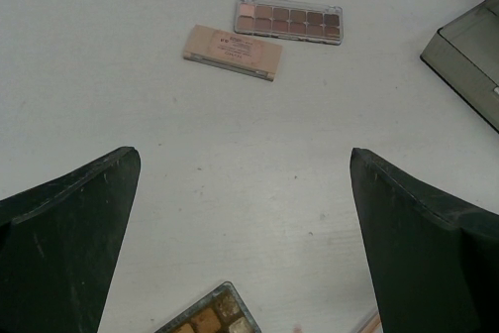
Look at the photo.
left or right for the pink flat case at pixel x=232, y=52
To grasp the pink flat case at pixel x=232, y=52, the jaws have to slide left.
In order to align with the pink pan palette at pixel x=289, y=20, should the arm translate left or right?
To bring the tool in line with the pink pan palette at pixel x=289, y=20, nudge it right.
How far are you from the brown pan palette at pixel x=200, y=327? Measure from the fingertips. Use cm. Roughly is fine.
Distance from the claw tips to the brown pan palette at pixel x=200, y=327 is estimated at 23 cm.
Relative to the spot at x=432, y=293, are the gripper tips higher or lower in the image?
In the image, the gripper tips appear higher than the spot at x=432, y=293.
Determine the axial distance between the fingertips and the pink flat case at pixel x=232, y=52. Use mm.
The forward offset of the pink flat case at pixel x=232, y=52 from the gripper's fingertips along the gripper's pointing direction is 248 mm.
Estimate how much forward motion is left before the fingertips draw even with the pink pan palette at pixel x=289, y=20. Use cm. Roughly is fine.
Moving straight along its axis, the tool tip reaches the level of the pink pan palette at pixel x=289, y=20 after 30 cm.
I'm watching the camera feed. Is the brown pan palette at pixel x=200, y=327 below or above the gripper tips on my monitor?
In the photo, the brown pan palette at pixel x=200, y=327 is below the gripper tips.
